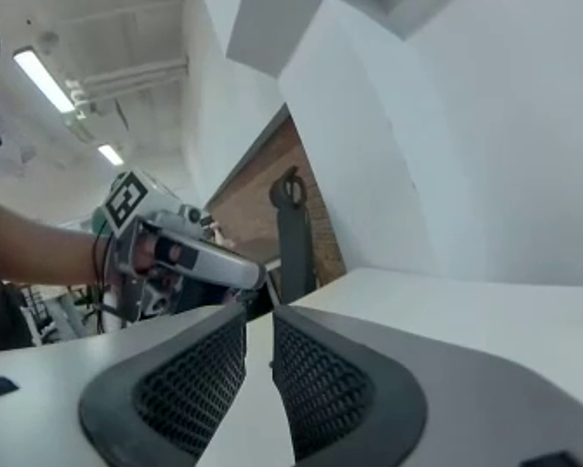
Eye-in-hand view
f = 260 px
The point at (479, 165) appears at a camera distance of 21.2 in.
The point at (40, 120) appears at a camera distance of 99.9 in.
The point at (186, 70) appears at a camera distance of 89.4 in.
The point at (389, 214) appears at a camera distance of 24.9 in.
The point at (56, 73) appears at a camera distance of 62.3 in.
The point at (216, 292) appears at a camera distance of 10.2 in.
